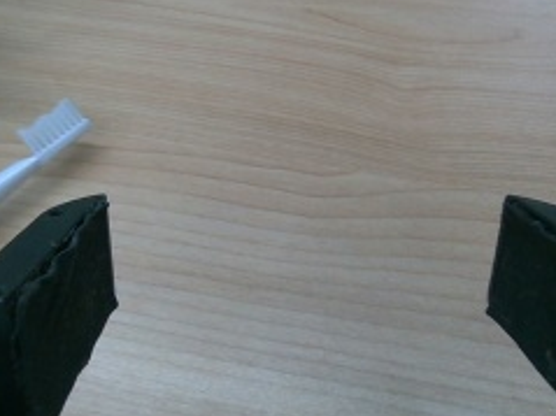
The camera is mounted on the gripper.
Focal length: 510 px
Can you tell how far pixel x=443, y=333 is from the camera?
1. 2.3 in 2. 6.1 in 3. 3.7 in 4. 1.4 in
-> 2
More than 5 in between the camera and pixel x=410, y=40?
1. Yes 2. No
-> 1
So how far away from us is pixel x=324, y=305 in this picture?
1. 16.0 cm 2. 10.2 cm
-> 1
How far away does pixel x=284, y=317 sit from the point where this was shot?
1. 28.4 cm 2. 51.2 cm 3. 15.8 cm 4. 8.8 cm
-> 3
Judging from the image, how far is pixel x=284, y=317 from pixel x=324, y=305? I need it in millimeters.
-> 13 mm
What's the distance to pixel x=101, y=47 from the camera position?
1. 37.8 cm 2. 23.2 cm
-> 2
